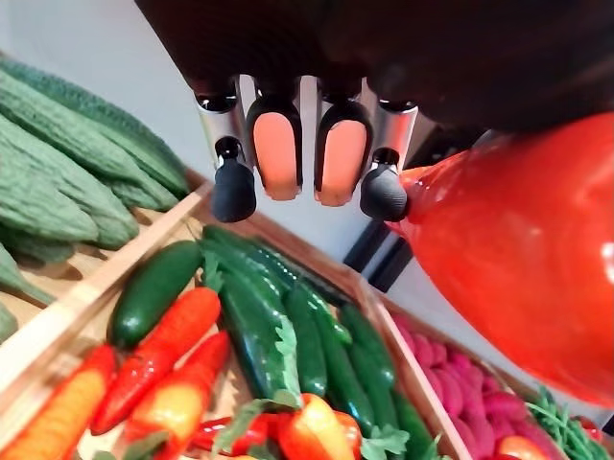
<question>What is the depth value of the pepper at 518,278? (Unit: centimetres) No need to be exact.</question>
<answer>about 6 cm</answer>
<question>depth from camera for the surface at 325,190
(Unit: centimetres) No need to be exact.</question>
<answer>about 10 cm</answer>
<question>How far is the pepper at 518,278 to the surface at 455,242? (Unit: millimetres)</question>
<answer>about 16 mm</answer>
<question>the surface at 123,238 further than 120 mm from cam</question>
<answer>yes</answer>
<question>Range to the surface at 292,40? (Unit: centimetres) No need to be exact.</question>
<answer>about 6 cm</answer>
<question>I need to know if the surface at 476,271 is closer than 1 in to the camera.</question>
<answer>no</answer>
